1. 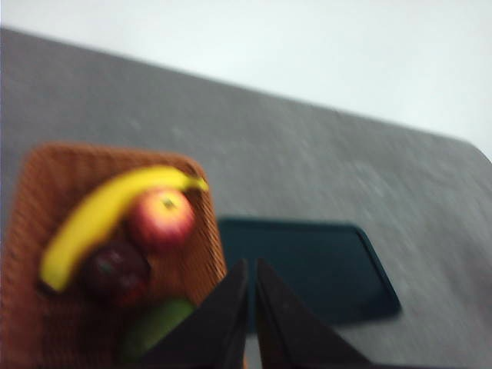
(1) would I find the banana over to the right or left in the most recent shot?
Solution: Left
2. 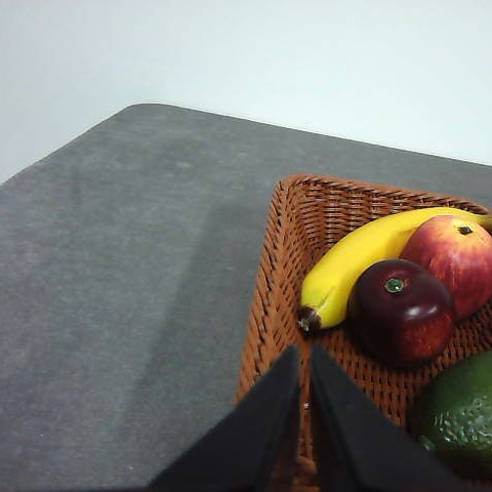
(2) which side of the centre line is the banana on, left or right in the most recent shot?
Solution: Right
